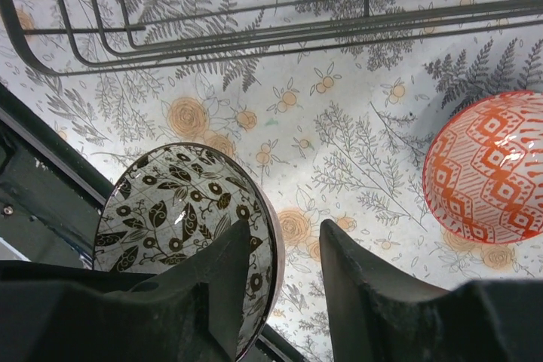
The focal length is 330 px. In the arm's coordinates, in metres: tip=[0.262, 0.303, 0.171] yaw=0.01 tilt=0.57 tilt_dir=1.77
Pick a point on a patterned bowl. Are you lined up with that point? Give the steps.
Patterned bowl: pixel (510, 167)
Where the gripper would land: (307, 149)
Gap right in the image ≈ 0.175 m
Gap up in the image ≈ -0.011 m
Image right, in the arm's axes = (cos(yaw), sin(yaw)) = (cos(0.01), sin(0.01)) = (1.000, 0.010)
Image up, in the arm's axes = (-sin(yaw), cos(yaw)) = (-0.010, 1.000)
Move = gap right · image right + gap up · image up = 0.175 · (1.000, 0.010) + (-0.011) · (-0.010, 1.000) = (0.175, -0.009) m
Goal = tip + move = (0.262, 0.303) + (0.175, -0.009) = (0.437, 0.294) m
Distance to move = √(0.175² + (-0.009)²) = 0.175 m
Lined up (within 0.02 m)? 0.175 ≥ 0.02, so no
